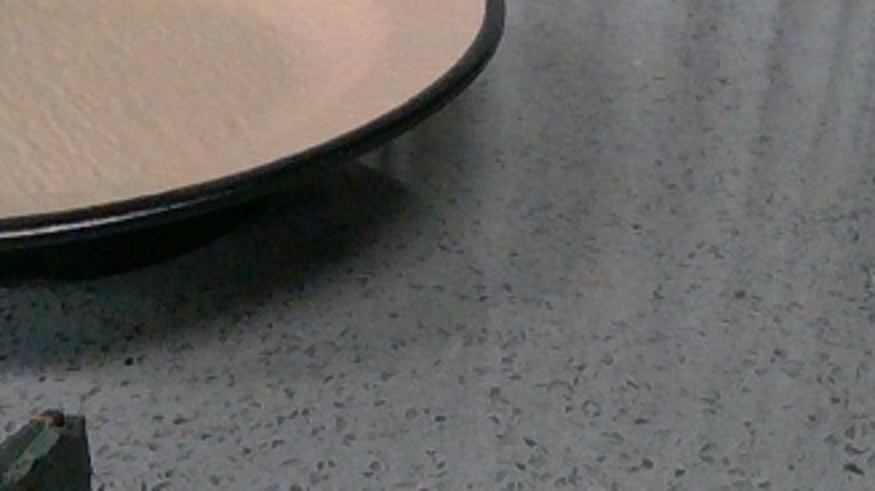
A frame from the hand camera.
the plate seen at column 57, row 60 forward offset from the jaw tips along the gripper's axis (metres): 0.203
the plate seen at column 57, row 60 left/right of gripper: left
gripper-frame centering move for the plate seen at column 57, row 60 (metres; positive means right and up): -0.109, -0.044
